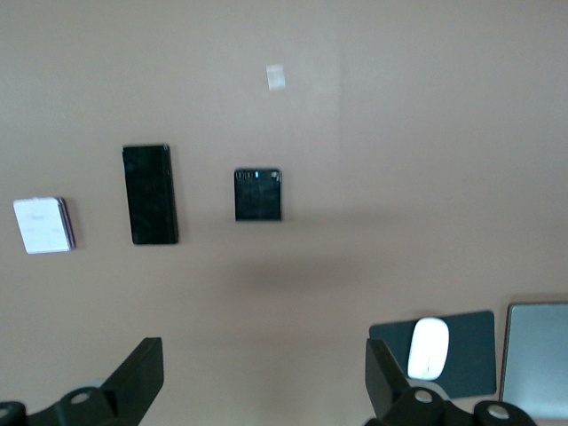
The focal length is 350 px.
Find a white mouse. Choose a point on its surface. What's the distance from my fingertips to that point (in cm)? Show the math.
Where the fingertips would meet: at (265, 346), depth ≈ 16.4 cm
White mouse: at (429, 347), depth ≈ 56.3 cm
Forward = object depth − fingertip depth = 56.3 − 16.4 = 39.9 cm
Right of the fingertips ≈ 24.5 cm
Down from the fingertips ≈ 15.3 cm
Total distance = √(forward² + right² + down²) = √(39.9² + 24.5² + 15.3²) = 49.3 cm
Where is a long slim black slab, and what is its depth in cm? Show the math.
Location: (150, 194)
Edge pixels: (145, 144), (156, 244)
Size in pixels = √((156 − 145)² + (244 − 144)²) = 101 px
True size ≈ 15.7 cm
Distance from the camera = focal length × true size / size in pixels = 350 × 15.7 / 101 = 54.4 cm
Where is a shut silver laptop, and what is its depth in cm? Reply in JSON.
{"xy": [537, 360], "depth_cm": 56.5}
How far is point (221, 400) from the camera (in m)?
0.618
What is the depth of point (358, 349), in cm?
58.6
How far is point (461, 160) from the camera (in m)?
0.512
